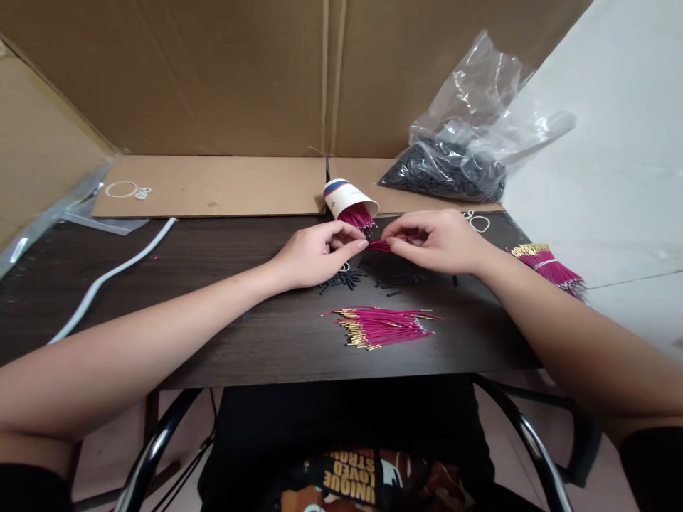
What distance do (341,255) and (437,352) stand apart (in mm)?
195

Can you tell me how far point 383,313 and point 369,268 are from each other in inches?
3.46

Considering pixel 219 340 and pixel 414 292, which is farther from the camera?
pixel 414 292

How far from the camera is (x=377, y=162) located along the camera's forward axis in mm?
494

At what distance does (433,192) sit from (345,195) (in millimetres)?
181

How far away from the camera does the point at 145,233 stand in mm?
341

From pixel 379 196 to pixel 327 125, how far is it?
187mm

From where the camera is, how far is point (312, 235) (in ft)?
0.887

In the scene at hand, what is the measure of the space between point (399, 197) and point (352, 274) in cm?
22.3

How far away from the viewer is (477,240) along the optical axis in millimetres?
249

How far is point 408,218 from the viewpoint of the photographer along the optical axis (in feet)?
0.910

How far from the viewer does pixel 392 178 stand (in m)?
0.420

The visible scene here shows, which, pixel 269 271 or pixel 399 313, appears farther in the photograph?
pixel 399 313

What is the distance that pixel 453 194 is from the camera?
400mm

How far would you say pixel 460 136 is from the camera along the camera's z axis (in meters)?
0.345

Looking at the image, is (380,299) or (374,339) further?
(380,299)

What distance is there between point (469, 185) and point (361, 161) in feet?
0.772

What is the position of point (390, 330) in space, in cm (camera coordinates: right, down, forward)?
(6.0, 12.0, 27.6)

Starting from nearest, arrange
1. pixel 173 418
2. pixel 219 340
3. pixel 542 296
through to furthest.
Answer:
pixel 542 296
pixel 219 340
pixel 173 418

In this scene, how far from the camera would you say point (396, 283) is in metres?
0.325

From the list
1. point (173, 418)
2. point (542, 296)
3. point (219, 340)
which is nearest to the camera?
point (542, 296)

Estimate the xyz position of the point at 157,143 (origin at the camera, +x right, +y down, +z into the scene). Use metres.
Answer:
(-0.336, -0.270, 0.412)

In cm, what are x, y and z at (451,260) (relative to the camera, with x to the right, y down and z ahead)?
(12.2, 0.7, 25.1)
